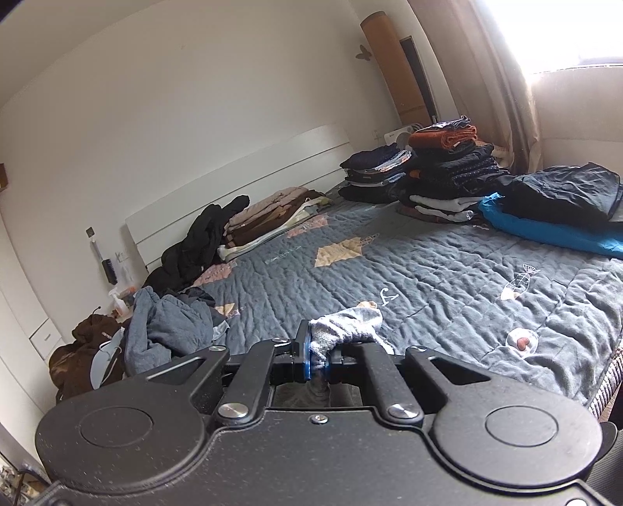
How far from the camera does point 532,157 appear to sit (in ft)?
4.085

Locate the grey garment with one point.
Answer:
(345,331)

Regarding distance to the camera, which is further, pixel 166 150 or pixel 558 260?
pixel 166 150

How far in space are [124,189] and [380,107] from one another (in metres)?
2.126

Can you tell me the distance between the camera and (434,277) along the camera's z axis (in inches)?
27.58

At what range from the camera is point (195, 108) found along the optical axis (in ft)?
5.745

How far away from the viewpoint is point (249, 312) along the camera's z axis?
0.910m

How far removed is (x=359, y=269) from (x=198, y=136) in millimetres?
1595

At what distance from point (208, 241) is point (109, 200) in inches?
38.90

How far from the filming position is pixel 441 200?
3.125 ft

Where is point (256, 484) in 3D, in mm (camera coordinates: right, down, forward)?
(-11, 40, 39)

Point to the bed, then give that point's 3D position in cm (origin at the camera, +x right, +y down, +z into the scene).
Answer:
[448,273], at (32.9, 4.1, 68.7)

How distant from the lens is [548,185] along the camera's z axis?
616 millimetres

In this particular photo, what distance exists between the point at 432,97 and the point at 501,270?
186.2 cm

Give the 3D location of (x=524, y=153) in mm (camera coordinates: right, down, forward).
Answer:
(1191, -596, 1298)

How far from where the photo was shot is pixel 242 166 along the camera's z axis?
6.279 feet

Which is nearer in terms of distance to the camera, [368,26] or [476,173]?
[476,173]

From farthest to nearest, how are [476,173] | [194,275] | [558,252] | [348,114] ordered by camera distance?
[348,114] > [194,275] > [476,173] > [558,252]

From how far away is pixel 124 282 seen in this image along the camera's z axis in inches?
71.86
